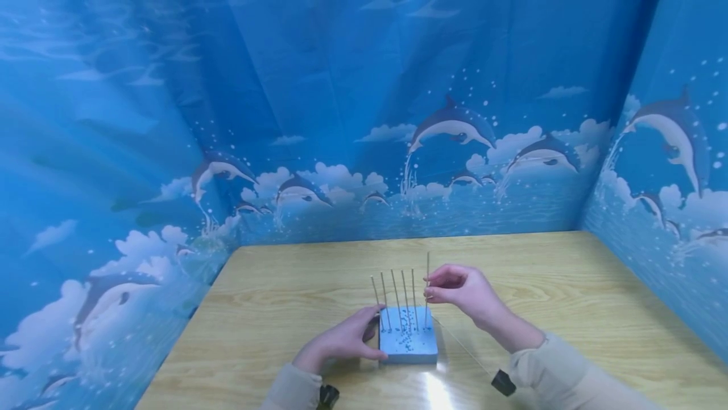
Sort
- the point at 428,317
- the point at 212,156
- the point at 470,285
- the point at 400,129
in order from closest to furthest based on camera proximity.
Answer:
the point at 470,285, the point at 428,317, the point at 400,129, the point at 212,156

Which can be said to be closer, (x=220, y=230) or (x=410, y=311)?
(x=410, y=311)

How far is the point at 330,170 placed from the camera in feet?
2.12

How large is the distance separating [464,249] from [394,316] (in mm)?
299

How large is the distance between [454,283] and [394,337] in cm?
16.1

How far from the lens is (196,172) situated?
2.038 feet

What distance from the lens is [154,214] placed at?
539 mm

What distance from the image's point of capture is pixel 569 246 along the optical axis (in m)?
0.69

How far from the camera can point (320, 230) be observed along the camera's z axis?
0.77 meters

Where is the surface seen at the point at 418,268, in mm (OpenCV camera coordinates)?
(136, 177, 683)

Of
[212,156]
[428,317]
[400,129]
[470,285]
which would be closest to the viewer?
[470,285]

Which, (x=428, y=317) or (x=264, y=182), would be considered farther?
(x=264, y=182)

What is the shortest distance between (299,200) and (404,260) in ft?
1.07

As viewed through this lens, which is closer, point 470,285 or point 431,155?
point 470,285

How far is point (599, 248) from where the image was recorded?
2.222 ft

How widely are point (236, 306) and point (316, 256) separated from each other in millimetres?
229

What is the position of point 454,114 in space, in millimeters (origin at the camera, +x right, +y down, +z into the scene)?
(191, -213, 574)

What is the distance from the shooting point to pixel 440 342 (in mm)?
516

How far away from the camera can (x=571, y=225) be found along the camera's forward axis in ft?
2.42

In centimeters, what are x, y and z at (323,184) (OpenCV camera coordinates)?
(-10.2, -5.8, 66.5)

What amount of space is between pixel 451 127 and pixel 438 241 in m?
0.34

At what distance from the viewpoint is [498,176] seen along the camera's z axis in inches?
25.85

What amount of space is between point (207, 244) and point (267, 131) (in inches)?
14.21
